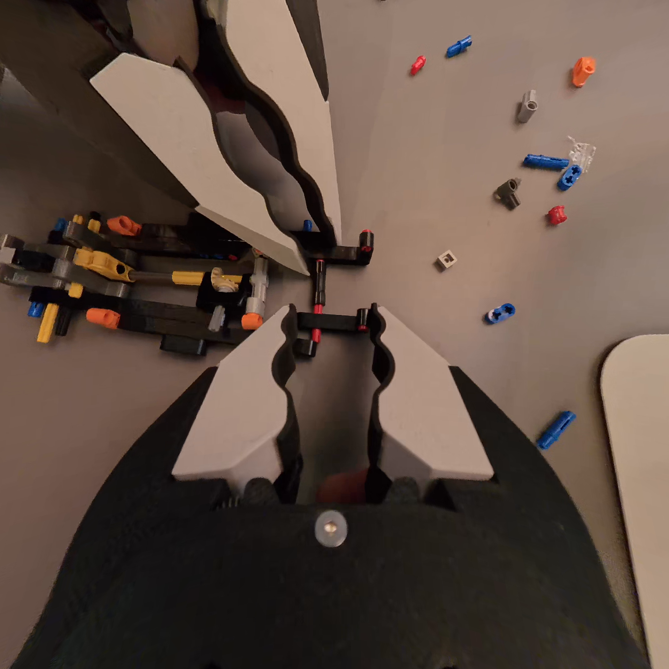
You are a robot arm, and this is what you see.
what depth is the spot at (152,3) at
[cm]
~8.6 centimetres.
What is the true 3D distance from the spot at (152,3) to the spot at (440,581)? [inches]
~6.4 inches.
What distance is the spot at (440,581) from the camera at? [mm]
~43 millimetres.
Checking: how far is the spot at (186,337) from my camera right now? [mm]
~145 millimetres.
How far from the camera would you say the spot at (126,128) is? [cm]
~8.8 centimetres.
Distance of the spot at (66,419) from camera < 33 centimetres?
Yes.
